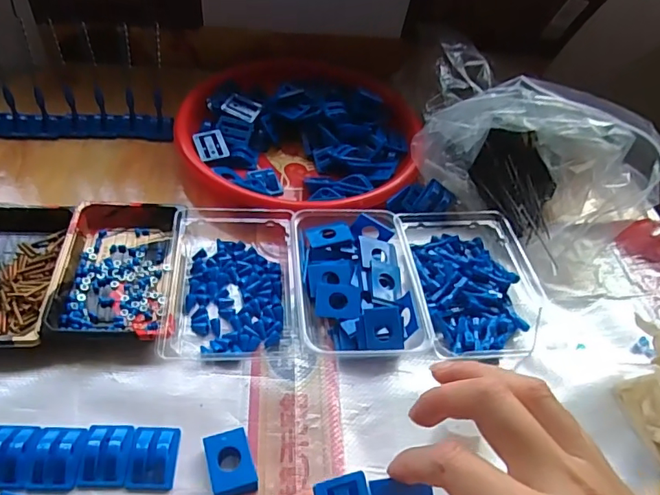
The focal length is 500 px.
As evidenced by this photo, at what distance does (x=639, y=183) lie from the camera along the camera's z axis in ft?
1.87

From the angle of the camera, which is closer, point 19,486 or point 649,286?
point 19,486

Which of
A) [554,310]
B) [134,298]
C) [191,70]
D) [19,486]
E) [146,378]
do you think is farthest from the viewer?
[191,70]

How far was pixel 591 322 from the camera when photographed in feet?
1.66

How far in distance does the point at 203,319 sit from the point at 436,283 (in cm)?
22.3

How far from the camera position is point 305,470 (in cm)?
37.4

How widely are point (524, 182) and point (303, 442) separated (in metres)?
0.38

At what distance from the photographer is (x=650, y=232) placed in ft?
1.90

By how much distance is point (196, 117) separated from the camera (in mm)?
626

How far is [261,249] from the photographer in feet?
1.71

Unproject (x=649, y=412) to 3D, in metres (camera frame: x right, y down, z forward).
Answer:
(0.264, 0.137, 0.437)

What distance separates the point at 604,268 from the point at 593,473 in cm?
41.2

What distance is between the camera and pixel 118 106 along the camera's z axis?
630 mm

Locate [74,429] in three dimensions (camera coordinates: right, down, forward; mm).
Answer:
(-196, 139, 370)

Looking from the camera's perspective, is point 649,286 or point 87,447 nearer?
point 87,447

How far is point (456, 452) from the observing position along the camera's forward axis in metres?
0.21

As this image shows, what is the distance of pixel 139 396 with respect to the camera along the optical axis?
397 millimetres

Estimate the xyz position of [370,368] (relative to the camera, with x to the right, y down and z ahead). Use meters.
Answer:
(0.034, 0.106, 0.441)

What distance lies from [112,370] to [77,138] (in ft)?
1.10

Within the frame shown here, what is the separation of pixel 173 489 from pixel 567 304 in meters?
0.40

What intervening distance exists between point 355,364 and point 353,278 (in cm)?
8.1

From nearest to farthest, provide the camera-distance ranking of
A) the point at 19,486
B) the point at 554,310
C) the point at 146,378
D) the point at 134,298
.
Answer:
the point at 19,486 → the point at 146,378 → the point at 134,298 → the point at 554,310

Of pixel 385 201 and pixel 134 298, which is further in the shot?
pixel 385 201
